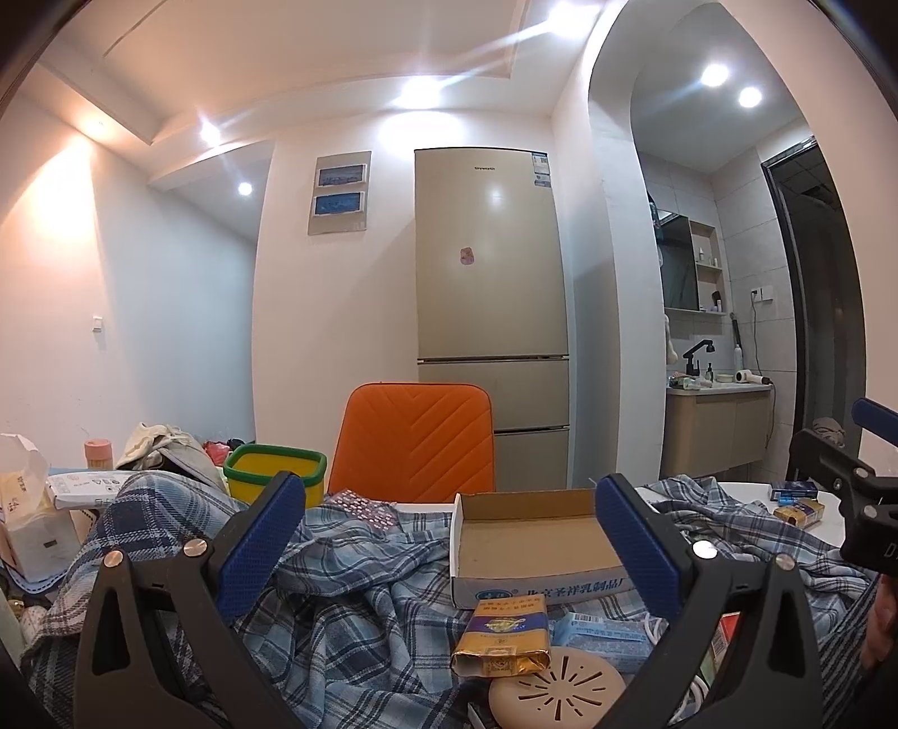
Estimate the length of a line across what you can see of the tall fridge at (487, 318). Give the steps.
True size ≈ 50.9 cm
Opposite edges: (417, 320), (566, 317)
Size in the image = √((566 - 417)² + (320 - 317)²) = 149 px
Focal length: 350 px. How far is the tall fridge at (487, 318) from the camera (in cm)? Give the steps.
Depth = focal length · true size / size in the image = 350 · 50.9 / 149 = 119.6 cm
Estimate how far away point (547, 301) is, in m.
1.135
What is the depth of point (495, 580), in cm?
25.1
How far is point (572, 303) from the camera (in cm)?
165.3
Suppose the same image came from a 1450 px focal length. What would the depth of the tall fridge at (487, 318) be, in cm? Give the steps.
Depth = focal length · true size / size in the image = 1450 · 50.9 / 149 = 495.3 cm
